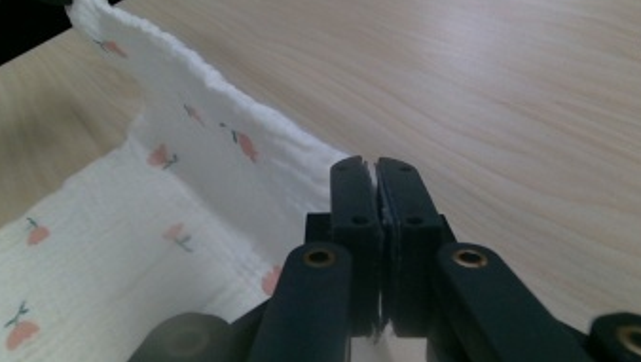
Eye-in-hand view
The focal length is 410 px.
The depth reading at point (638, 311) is 16.7 centimetres.
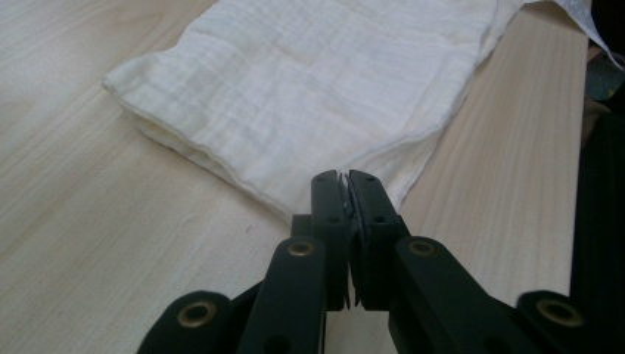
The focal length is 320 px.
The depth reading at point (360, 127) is 15.9 centimetres.
